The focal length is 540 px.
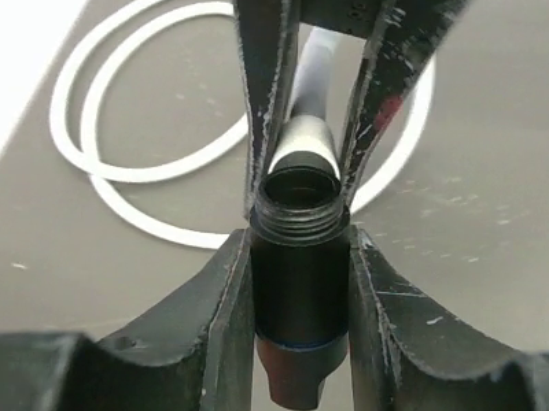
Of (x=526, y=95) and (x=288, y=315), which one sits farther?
(x=526, y=95)

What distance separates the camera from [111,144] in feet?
2.02

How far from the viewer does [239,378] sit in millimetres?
97

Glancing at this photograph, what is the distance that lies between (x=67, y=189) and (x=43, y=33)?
0.27m

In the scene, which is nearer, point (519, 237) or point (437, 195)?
point (519, 237)

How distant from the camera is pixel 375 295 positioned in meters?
0.10

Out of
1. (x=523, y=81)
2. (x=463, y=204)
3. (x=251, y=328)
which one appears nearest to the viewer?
(x=251, y=328)

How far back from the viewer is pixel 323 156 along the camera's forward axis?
0.15 metres

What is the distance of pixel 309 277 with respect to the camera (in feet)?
0.41

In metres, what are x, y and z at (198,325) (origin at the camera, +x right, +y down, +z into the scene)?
(-0.012, 0.019, 0.086)

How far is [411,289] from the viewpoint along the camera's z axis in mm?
100

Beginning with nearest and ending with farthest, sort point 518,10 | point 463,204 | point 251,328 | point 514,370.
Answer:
point 514,370 → point 251,328 → point 463,204 → point 518,10

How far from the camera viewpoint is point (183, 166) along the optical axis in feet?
1.83

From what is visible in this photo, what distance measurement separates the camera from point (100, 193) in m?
0.57

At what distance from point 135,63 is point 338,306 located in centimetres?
60.3

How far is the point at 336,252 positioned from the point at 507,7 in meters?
0.51

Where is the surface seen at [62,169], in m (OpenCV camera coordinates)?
(-0.243, -0.042, 0.625)

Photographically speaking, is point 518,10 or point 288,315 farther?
point 518,10

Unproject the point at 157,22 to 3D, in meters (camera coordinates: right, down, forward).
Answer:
(-0.150, -0.235, 0.681)

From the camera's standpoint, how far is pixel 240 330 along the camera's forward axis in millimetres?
99

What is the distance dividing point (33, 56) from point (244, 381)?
2.433ft

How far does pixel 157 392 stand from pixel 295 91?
0.14 m

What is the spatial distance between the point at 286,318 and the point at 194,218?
41.2cm
